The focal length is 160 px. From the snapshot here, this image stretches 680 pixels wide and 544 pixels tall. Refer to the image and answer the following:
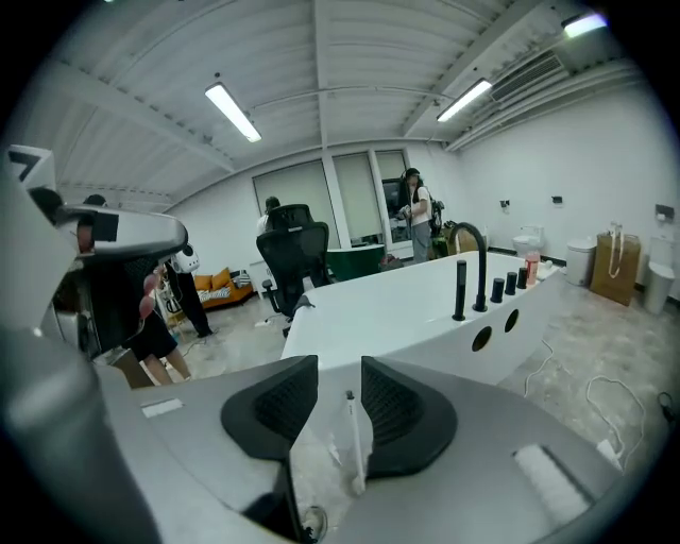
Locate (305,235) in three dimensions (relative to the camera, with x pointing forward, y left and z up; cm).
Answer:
(104.3, 23.3, 26.2)

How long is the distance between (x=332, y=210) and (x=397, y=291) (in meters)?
2.791

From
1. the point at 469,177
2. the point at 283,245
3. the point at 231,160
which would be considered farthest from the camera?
the point at 469,177

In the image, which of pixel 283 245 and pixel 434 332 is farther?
pixel 283 245

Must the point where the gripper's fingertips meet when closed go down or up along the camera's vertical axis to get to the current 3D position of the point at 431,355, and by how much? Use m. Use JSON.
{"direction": "down", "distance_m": 0.188}

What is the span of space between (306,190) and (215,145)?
73.64 inches

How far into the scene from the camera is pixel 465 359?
437 mm

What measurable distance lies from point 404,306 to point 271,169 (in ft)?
11.432

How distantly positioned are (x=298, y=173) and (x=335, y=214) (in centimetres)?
117.6

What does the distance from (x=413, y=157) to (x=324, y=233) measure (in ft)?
10.606

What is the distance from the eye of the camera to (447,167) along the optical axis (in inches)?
111.99

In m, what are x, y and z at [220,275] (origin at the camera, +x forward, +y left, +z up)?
(2.922, 2.521, -0.027)

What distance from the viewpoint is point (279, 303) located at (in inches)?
46.98

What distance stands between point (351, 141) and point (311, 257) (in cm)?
288.9

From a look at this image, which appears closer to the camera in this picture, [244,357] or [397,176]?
[244,357]

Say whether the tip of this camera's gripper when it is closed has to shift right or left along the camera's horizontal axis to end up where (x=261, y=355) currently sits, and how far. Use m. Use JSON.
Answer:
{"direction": "left", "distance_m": 0.716}

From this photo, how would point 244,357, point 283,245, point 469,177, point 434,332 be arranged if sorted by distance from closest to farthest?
point 434,332, point 283,245, point 244,357, point 469,177

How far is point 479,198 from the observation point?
8.611 ft

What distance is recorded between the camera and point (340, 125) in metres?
2.231

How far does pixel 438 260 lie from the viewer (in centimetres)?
109.1

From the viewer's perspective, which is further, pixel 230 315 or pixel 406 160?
pixel 406 160

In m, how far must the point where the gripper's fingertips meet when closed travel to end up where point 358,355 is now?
0.361

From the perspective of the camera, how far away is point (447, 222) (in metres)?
2.400

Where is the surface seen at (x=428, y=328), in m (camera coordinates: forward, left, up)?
(0.438, -0.269, -0.165)

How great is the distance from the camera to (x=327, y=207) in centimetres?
315.6

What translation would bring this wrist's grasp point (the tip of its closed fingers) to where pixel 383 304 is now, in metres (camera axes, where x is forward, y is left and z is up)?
(0.602, -0.202, -0.084)

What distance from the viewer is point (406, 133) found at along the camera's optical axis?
2409 millimetres
